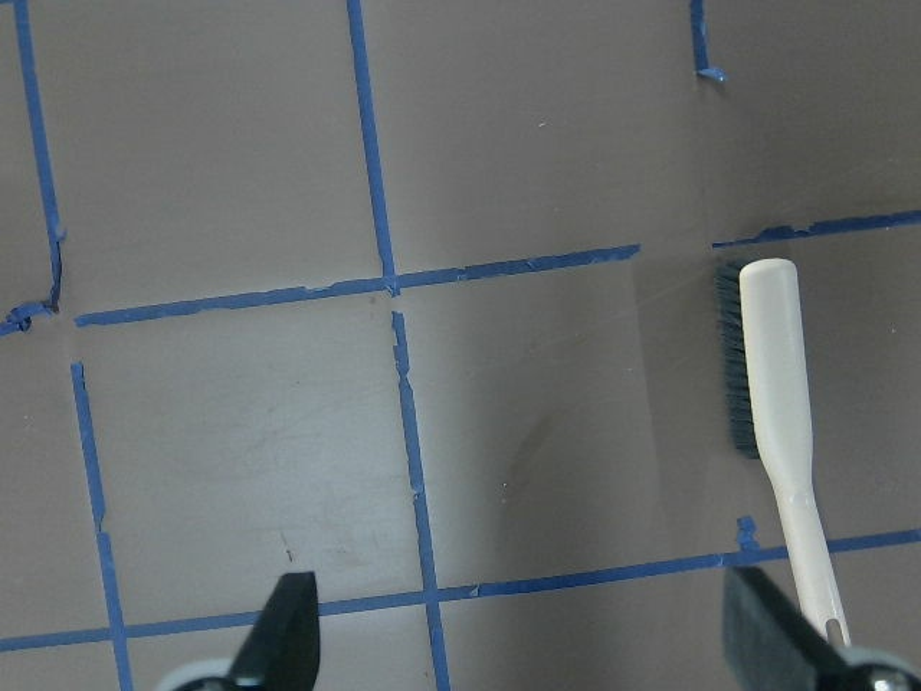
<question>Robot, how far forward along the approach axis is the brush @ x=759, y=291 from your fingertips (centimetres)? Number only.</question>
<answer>28.9</answer>
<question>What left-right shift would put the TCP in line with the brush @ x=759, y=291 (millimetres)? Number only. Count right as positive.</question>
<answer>179</answer>
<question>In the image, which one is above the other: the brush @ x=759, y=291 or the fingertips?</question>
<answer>the brush @ x=759, y=291</answer>
